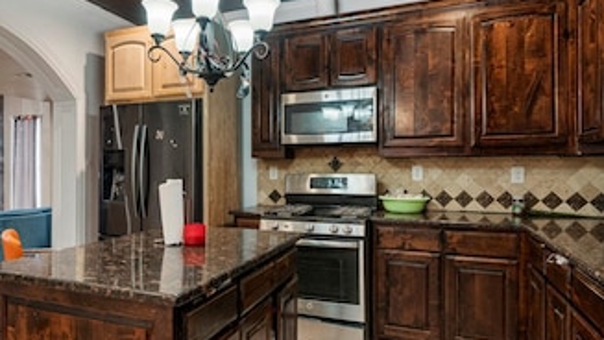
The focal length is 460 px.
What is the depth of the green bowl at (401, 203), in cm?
338.7
